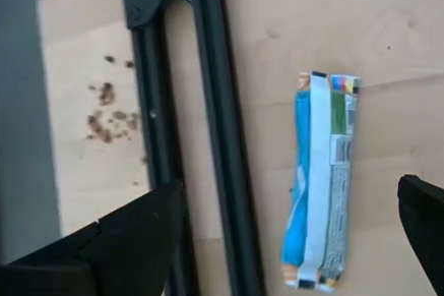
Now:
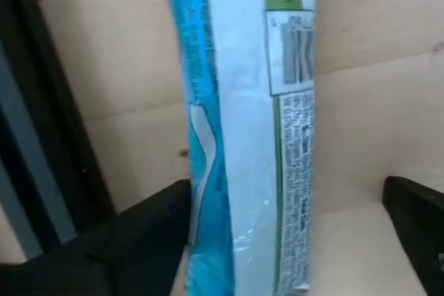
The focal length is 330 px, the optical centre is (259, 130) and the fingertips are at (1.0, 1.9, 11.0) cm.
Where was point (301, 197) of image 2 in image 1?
[340, 213]
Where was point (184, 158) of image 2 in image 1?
[290, 192]
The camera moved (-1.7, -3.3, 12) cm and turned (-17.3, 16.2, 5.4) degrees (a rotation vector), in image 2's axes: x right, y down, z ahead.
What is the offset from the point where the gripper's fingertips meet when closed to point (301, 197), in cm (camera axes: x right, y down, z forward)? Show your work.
In image 1: (340, 213)
Lens distortion: small
With the camera's turn undone = (340, 213) rotated by (17.3, -16.2, -5.4) degrees = (246, 107)
Parallax in y = 107 - 197 = -90 px
Pixels from centre = 107 - 130 = -23 px
Depth = (focal length * move down - pixels from centre * move ahead) / parallax = (330 * (-3.3) - (-23) * 12) / (-90) = (-1089 - (-276)) / (-90) = -813 / (-90) = 9.0 cm
Right of the camera = (x - centre x) * depth / focal length = (301 - 259) * 9.0 / 330 = 1.1 cm
Down from the camera = (y - centre y) * depth / focal length = (197 - 130) * 9.0 / 330 = 1.8 cm
From the fingertips = (right, down, depth) - fingertips = (1.1, 1.8, 9.0) - (1.0, 1.9, 11.0) = (0.1, -0.1, -2.0) cm
Is that point where the fingertips would close? yes
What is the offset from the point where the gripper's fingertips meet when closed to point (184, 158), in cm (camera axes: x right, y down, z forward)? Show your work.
In image 1: (290, 192)
Lens distortion: small
With the camera's turn undone = (290, 192) rotated by (17.3, -16.2, -5.4) degrees = (196, 92)
Parallax in y = 92 - 158 = -66 px
Pixels from centre = 92 - 130 = -38 px
Depth = (focal length * move down - pixels from centre * move ahead) / parallax = (330 * (-3.3) - (-38) * 12) / (-66) = (-1089 - (-456)) / (-66) = -633 / (-66) = 9.6 cm
Right of the camera = (x - centre x) * depth / focal length = (184 - 259) * 9.6 / 330 = -2.2 cm
Down from the camera = (y - centre y) * depth / focal length = (158 - 130) * 9.6 / 330 = 0.8 cm
From the fingertips = (right, down, depth) - fingertips = (-2.2, 0.8, 9.6) - (1.0, 1.9, 11.0) = (-3.2, -1.1, -1.4) cm
Is that point where the fingertips would close? maybe
